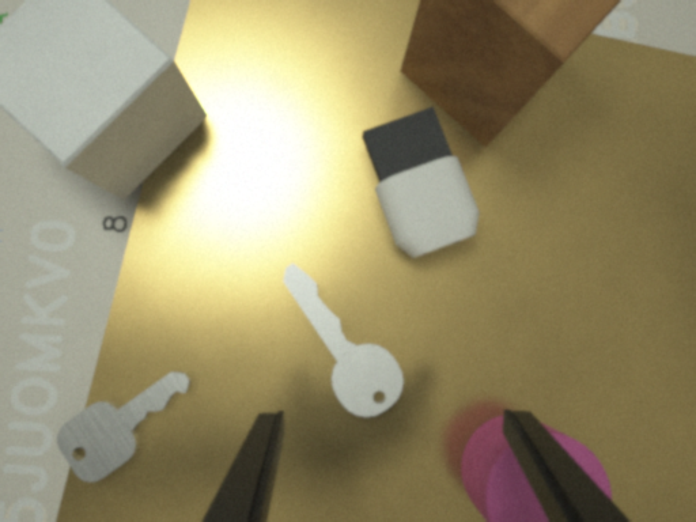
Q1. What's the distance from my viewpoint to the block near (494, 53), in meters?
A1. The estimated depth of the block near (494, 53) from the camera is 0.130m.

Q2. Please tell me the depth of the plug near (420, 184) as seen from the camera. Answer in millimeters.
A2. The plug near (420, 184) has a depth from the camera of 156mm.

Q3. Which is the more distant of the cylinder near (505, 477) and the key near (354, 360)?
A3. Of the cylinder near (505, 477) and the key near (354, 360), the one sitting further away is the key.

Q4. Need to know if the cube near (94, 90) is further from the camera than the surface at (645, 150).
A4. No.

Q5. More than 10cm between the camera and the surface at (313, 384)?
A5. Yes.

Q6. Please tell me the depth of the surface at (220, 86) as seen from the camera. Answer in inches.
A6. The range from the camera to the surface at (220, 86) is 6.8in.

